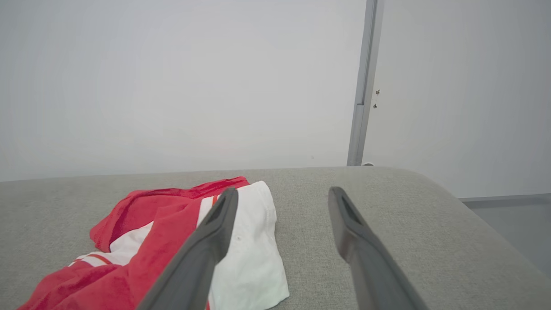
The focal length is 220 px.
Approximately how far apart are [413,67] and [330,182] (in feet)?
1.453

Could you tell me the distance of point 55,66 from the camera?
1.633ft

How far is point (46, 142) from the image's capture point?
571 millimetres

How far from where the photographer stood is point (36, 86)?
1.678ft

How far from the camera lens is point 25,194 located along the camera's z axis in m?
0.400

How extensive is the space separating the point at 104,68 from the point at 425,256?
703 millimetres

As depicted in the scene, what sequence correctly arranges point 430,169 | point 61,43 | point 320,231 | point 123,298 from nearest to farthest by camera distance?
point 123,298, point 320,231, point 61,43, point 430,169

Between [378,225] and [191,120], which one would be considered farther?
[191,120]

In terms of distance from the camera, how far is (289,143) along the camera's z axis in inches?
24.35

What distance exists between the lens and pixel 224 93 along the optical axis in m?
0.551

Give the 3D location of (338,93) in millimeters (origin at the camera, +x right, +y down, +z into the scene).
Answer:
(160, -157, 572)

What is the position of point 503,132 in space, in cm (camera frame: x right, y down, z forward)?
(74.6, -7.3, 69.6)

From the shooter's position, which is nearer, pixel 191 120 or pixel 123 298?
pixel 123 298

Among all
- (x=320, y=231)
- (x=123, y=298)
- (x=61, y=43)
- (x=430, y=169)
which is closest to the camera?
(x=123, y=298)

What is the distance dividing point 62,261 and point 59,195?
0.204m

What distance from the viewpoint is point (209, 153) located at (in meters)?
0.615

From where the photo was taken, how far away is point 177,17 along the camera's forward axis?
0.477 meters

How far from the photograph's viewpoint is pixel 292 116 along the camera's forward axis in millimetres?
587

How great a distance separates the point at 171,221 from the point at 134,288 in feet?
0.167

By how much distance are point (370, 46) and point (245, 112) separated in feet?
1.178

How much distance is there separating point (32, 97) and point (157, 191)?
523 mm

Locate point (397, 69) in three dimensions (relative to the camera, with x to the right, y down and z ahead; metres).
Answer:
(0.328, -0.232, 0.595)

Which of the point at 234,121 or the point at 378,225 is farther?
the point at 234,121
